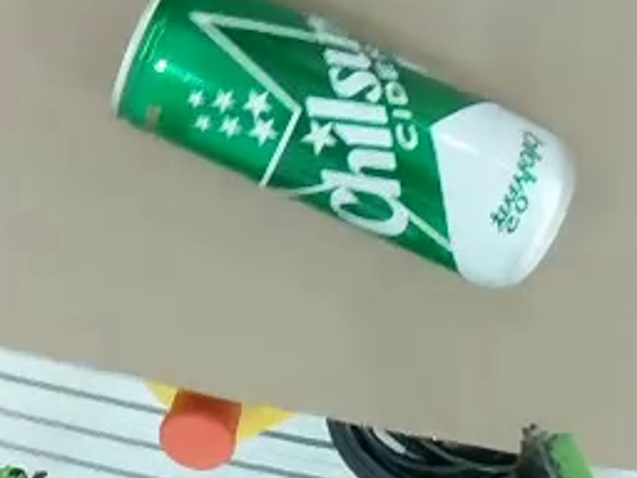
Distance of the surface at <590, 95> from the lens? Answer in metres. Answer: 0.270
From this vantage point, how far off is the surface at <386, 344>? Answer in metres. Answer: 0.330
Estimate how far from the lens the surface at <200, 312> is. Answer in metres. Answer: 0.347
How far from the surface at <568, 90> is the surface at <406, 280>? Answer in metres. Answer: 0.088
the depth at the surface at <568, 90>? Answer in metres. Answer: 0.272
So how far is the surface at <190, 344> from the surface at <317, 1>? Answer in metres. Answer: 0.148
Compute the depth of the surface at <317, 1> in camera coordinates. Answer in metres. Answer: 0.281
